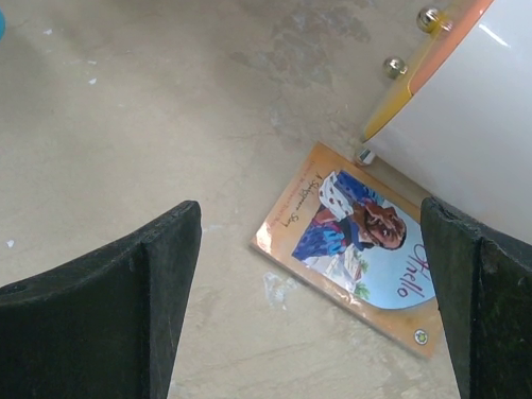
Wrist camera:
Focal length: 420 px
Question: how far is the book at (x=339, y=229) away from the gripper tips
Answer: 26.6 centimetres

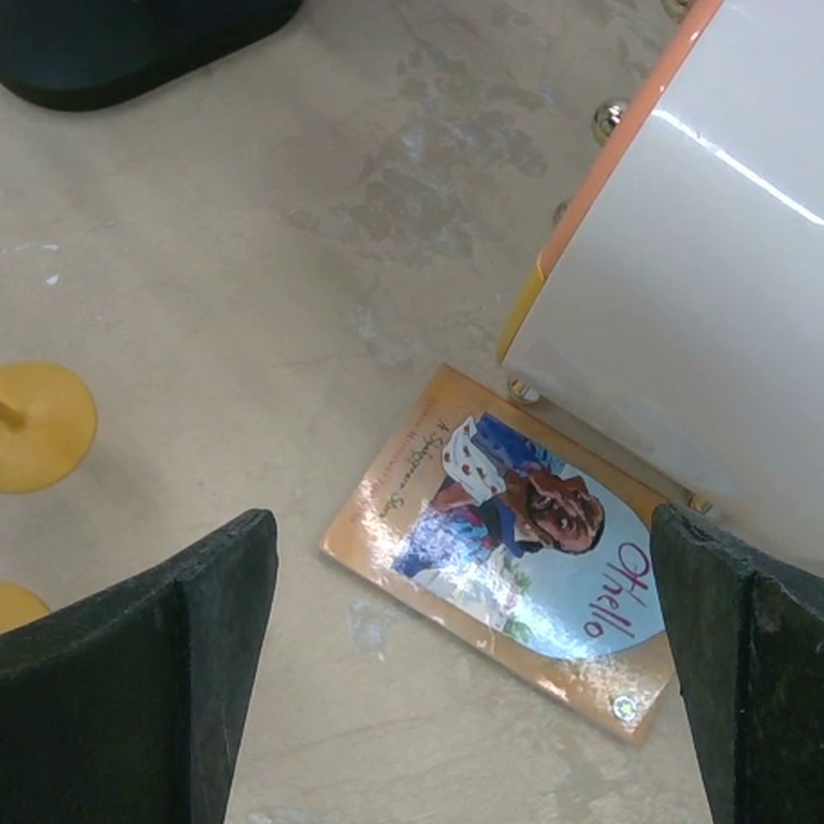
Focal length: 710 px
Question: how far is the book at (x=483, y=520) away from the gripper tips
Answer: 24.5 centimetres

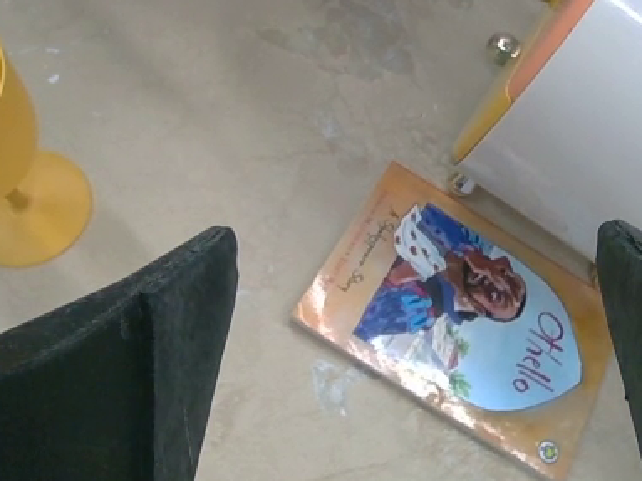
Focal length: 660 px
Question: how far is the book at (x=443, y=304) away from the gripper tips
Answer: 29.5 centimetres

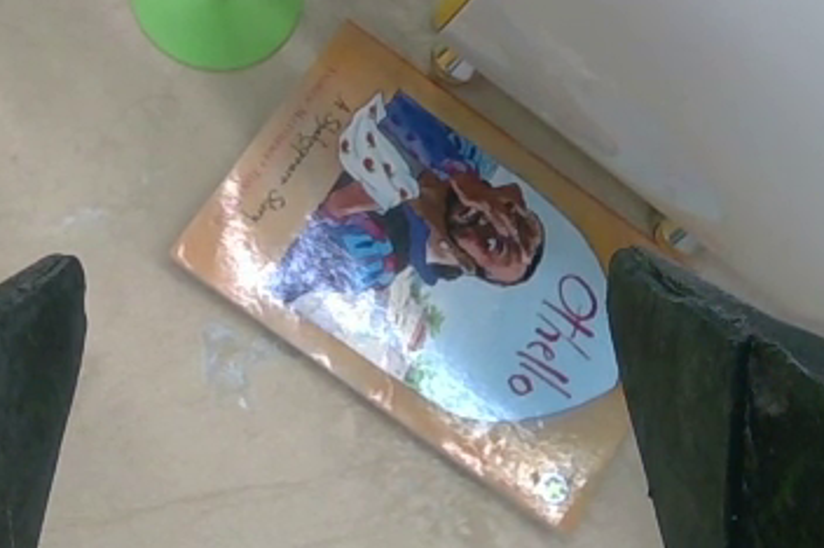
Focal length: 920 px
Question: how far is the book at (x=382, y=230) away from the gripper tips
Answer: 24.0 centimetres

